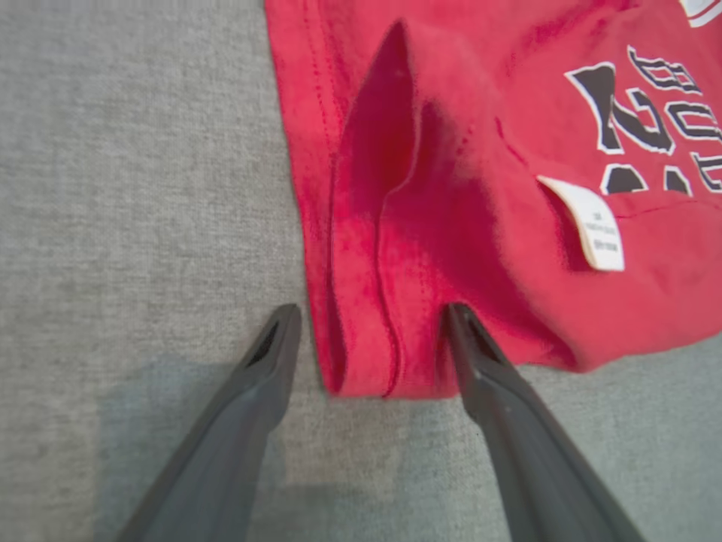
If I'm looking through this camera, how far away is the spot at pixel (231, 248)? 0.097 m.
what is distance of the spot at pixel (299, 477) to the camera 0.091 m.
does the camera sit more than 0.04 m from the spot at pixel (268, 471) Yes.
From where the camera stands, is the spot at pixel (588, 208) or the spot at pixel (567, 77) closer? The spot at pixel (588, 208).
For this image, determine the depth of the spot at pixel (180, 46). 0.107 m.
I want to know how far the spot at pixel (398, 388) is from the camera. 0.099 m.
